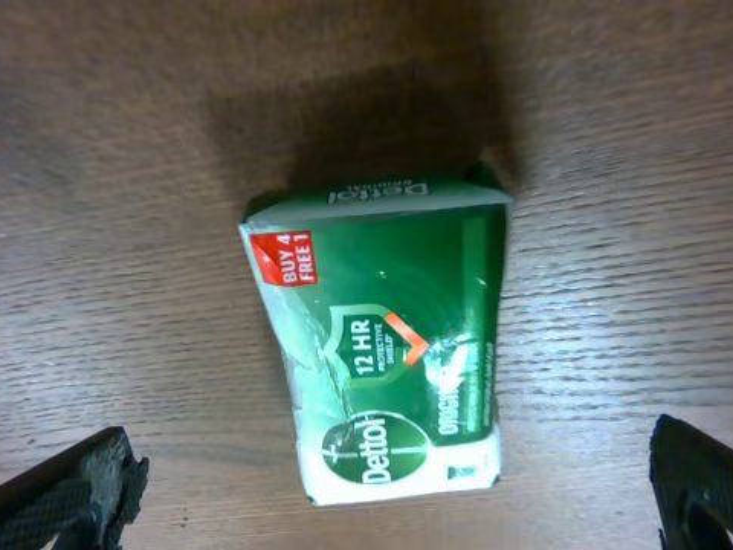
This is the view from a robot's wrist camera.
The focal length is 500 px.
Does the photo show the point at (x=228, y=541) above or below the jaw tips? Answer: below
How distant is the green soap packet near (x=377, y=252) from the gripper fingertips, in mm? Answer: approx 39 millimetres
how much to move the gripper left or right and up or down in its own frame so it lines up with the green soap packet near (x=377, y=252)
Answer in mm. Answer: right 1 millimetre / up 34 millimetres
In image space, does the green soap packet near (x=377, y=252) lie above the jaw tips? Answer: yes
